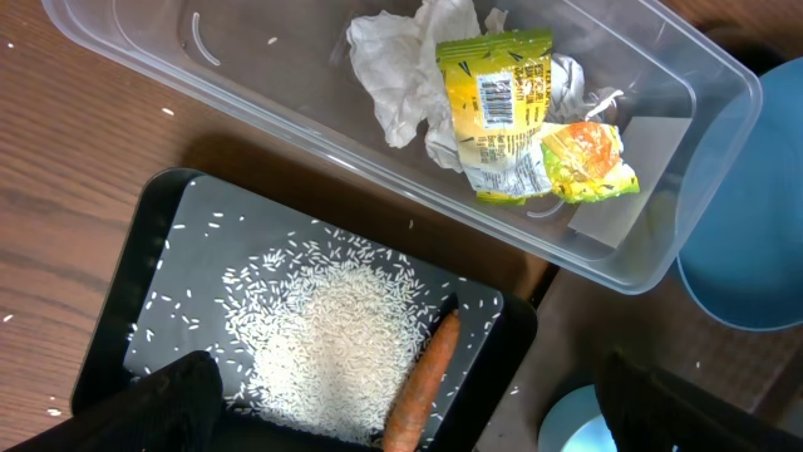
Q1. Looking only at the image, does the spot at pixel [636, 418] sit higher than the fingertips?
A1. no

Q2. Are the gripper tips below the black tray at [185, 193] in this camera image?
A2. yes

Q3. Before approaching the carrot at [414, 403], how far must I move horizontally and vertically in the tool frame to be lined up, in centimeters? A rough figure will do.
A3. right: 1cm; down: 19cm

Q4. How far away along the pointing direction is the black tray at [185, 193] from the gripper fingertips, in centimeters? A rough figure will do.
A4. 18cm

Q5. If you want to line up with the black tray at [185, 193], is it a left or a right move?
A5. left

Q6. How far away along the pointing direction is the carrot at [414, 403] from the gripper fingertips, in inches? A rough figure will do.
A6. 6in

